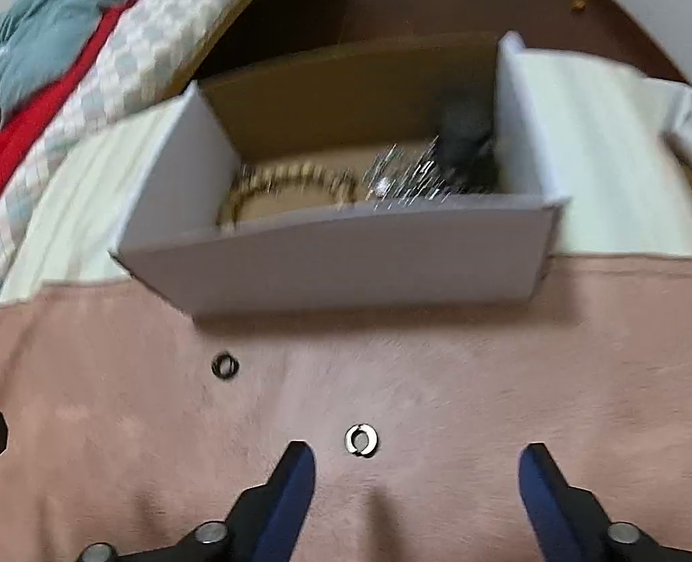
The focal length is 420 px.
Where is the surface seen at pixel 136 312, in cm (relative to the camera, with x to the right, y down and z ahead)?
(-13.3, 1.5, 23.8)

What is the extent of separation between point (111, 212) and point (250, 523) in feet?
0.97

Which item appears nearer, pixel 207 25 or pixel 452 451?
pixel 452 451

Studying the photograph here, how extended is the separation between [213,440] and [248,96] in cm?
18.9

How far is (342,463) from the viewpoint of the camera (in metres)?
0.16

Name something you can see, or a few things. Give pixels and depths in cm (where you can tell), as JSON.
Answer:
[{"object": "dark ring", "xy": [225, 366]}, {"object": "white box", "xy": [337, 270], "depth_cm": 16.7}, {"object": "silver ring", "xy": [361, 440]}, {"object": "beaded bracelet", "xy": [281, 181]}]

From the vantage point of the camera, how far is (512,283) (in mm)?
163

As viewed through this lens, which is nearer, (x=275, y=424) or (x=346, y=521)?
(x=346, y=521)

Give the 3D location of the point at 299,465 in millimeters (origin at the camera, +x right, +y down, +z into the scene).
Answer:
(-13, 47, 101)

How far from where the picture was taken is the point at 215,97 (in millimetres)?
227

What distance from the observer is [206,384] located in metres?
0.20

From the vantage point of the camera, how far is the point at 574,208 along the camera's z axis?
0.643ft

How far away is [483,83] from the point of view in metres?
0.20

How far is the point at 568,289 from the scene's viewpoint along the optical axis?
0.573 ft

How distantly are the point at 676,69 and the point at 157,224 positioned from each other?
50.54 inches

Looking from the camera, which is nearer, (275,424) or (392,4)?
(275,424)

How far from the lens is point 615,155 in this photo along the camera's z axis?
0.21 m

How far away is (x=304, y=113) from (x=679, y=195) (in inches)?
8.98
